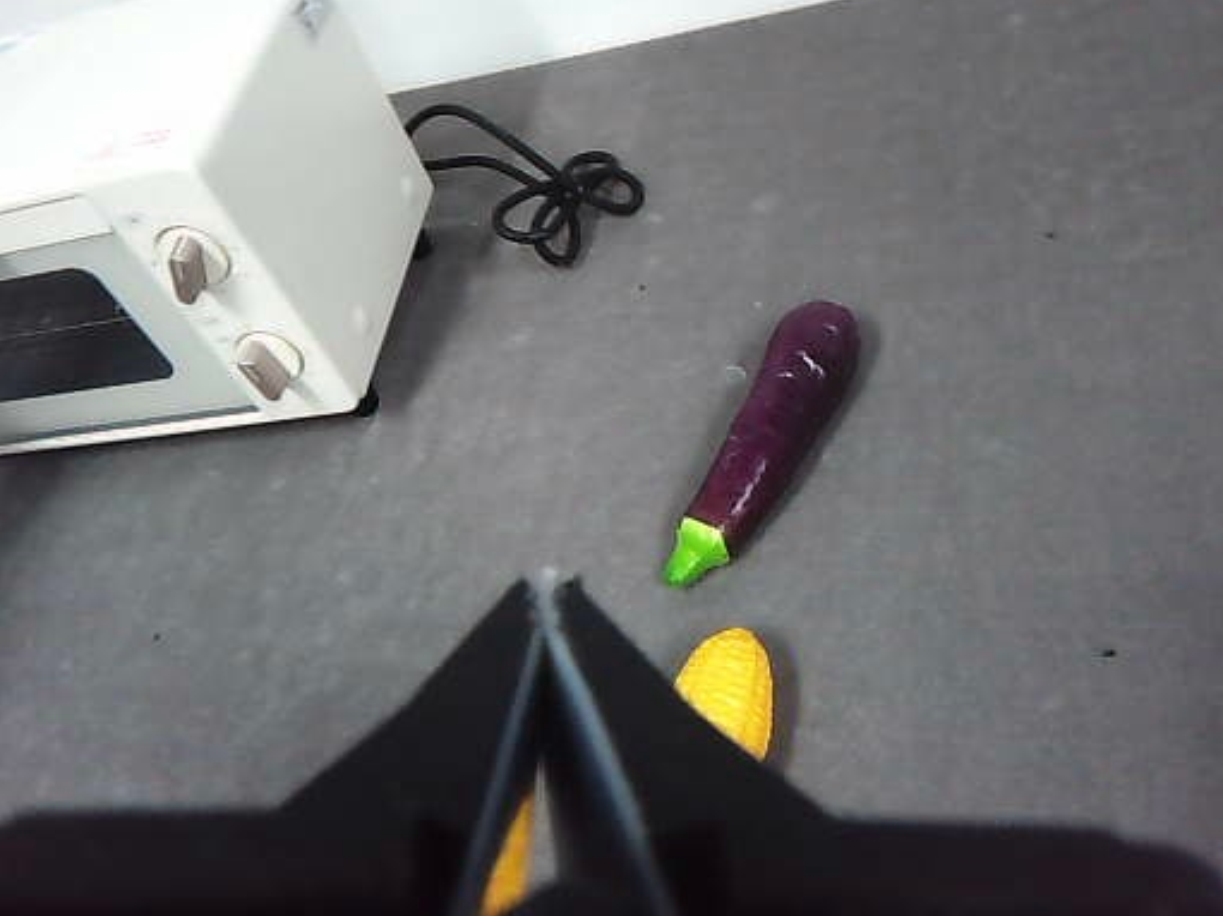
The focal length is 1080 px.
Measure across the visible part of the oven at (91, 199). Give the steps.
Actual size ≈ 25.6 cm
Opposite edges: (70, 20), (120, 439)
Size in pixels = √((120 - 70)² + (439 - 20)²) = 422 px
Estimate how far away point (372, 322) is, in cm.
63.5
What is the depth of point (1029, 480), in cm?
48.0
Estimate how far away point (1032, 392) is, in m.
0.510
